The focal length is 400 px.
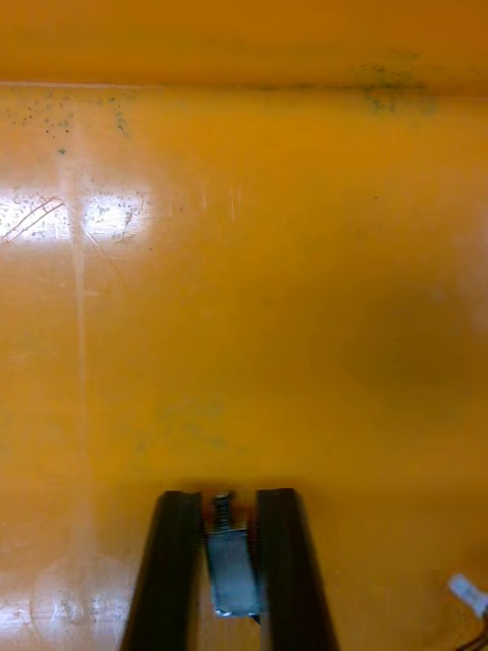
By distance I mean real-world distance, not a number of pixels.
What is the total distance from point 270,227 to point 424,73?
0.158 feet

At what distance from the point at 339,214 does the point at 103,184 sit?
2.29 inches

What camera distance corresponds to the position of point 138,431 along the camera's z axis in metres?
0.102

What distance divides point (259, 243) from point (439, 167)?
4.8 centimetres

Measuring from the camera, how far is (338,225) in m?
0.099

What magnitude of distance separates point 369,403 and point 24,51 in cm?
11.5

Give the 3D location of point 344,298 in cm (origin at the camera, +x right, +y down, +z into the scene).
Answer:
(2.8, -0.4, 10.0)

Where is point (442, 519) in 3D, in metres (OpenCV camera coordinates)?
(0.056, 0.054, 0.105)

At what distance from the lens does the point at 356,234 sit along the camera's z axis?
99 mm

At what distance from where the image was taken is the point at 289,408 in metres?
0.102

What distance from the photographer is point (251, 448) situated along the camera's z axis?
0.337 feet

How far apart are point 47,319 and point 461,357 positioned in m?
0.105

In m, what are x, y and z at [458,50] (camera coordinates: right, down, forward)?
(0.046, -0.055, 0.081)

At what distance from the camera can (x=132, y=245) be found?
98mm

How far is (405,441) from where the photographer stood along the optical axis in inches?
4.07

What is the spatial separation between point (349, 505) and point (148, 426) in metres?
0.056

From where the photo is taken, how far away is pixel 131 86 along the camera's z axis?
9.5 cm

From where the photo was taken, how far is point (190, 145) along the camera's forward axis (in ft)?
0.316
